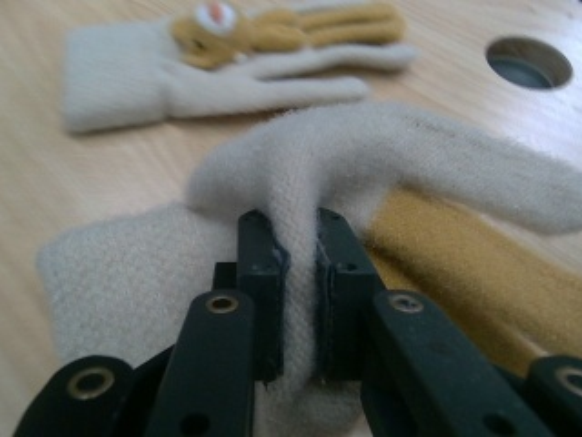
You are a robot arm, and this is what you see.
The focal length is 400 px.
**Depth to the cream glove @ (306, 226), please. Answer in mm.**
Somewhere near 94 mm.

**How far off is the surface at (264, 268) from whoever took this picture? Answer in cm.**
Depth: 8.0 cm.

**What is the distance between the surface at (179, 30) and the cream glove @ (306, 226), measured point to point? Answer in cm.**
The distance is about 17.0 cm.

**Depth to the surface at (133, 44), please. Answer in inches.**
Somewhere near 8.1 in.

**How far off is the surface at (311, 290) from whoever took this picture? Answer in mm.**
I'd estimate 87 mm.

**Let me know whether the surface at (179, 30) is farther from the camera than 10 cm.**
Yes

